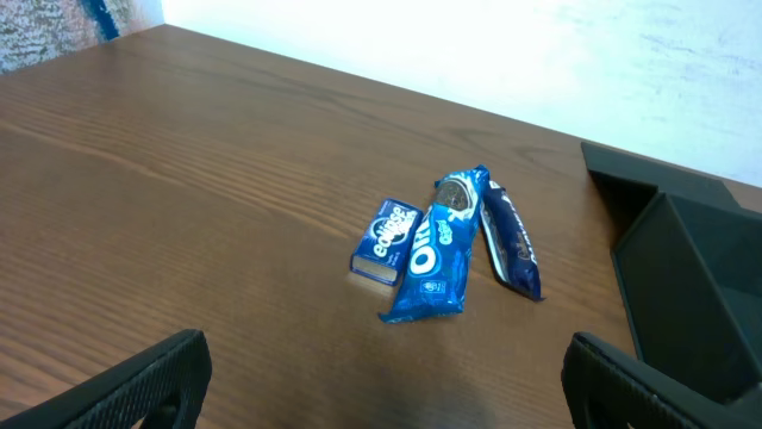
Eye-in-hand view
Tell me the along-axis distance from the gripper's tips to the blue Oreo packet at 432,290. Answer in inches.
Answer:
Something like 5.7in.
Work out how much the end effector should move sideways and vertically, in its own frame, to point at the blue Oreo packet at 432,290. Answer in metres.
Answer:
The gripper should go 0.034m right and 0.090m down.
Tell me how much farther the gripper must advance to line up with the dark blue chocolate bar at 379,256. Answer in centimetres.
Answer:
Still 17.8cm.
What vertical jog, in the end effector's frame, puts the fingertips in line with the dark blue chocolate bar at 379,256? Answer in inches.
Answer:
Go 3.3in down.
